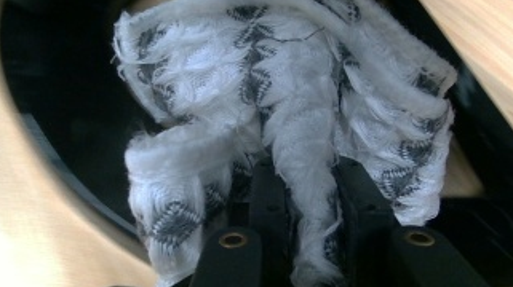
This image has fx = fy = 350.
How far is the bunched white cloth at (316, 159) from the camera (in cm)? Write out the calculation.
Actual size ≈ 8.6 cm
Endpoints: (125, 159), (446, 159)
Apparent size = 446 - 125 = 321 px
Distance from the camera = focal length × actual size / apparent size = 350 × 8.6 / 321 = 9.4 cm
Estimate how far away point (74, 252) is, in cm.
10.4
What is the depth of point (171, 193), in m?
0.079
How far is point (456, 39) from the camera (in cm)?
25.5
